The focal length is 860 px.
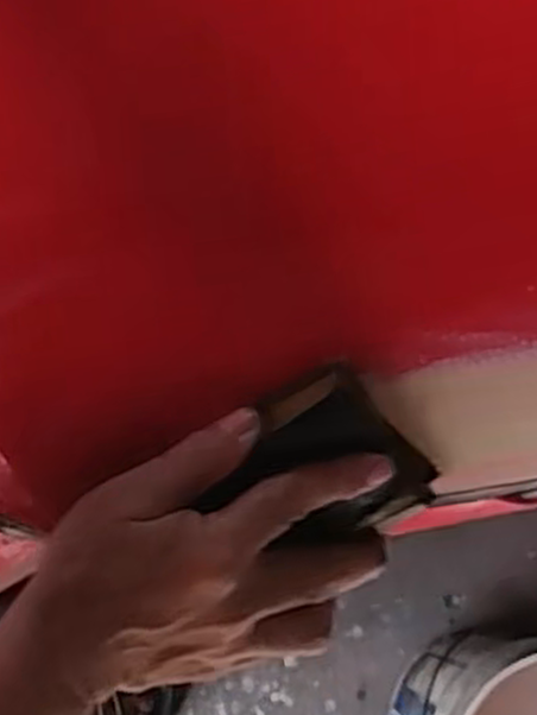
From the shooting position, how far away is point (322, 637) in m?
0.428

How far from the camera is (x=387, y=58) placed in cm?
43.6

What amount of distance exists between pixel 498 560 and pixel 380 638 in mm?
201

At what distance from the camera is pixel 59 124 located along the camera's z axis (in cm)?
48.5

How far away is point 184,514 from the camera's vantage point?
0.393 meters

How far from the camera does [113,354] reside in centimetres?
41.4

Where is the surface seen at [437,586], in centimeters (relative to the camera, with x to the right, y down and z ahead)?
(21.9, 29.4, 127.7)

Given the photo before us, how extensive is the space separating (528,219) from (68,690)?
293 mm

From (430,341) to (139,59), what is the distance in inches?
8.73

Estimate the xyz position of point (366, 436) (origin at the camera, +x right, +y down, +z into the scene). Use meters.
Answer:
(0.043, 0.033, 0.415)

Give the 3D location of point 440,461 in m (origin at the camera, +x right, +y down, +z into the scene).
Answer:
(0.082, 0.047, 0.453)

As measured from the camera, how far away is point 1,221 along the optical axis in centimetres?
50.1

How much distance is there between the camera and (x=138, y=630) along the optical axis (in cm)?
38.6

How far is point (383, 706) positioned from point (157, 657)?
945 mm

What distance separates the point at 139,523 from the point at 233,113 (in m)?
0.228

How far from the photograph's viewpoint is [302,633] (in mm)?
426

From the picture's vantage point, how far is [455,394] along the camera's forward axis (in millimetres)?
439
